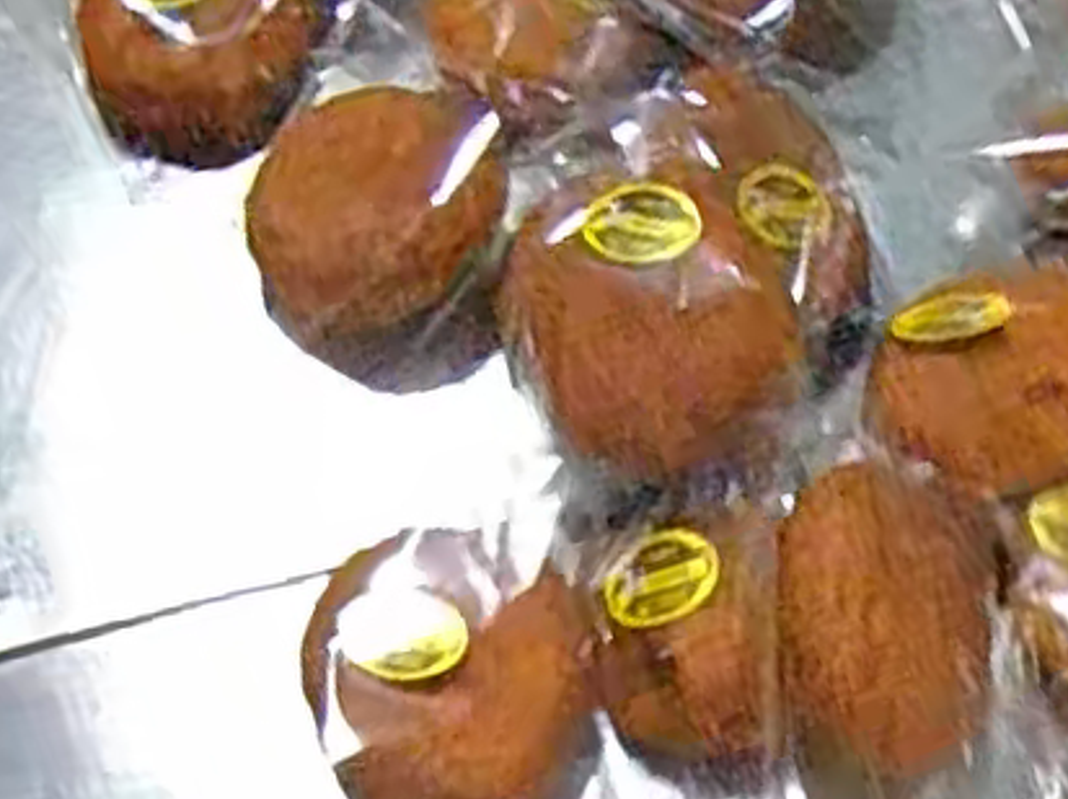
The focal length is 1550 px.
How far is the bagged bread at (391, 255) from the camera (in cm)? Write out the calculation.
Endpoints: (376, 85), (376, 390)
Real size ≈ 11.3 cm
Size in the image = 390 − 85 = 305 px
Depth = focal length × real size ÷ size in the image = 1550 × 11.3 ÷ 305 = 57.4 cm
